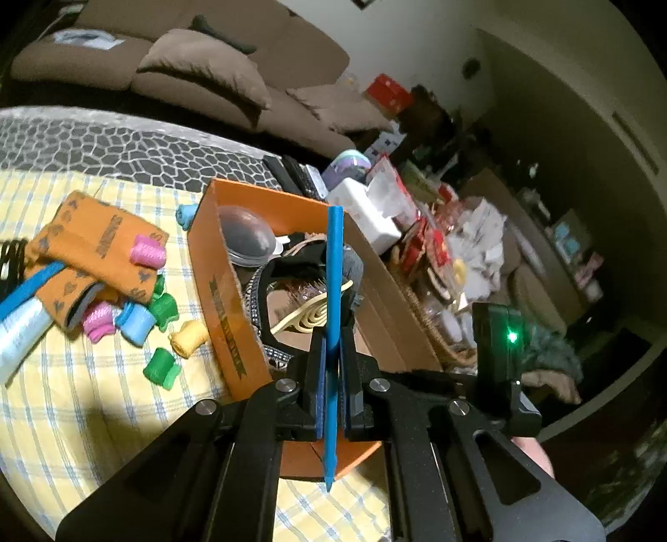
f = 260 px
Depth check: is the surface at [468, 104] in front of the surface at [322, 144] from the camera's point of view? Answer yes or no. no
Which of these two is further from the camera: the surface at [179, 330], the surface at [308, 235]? the surface at [308, 235]
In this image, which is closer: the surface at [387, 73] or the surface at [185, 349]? the surface at [185, 349]
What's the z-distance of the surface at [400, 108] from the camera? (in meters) around 1.87 m
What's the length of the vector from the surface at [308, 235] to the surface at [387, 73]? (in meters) around 2.25 m
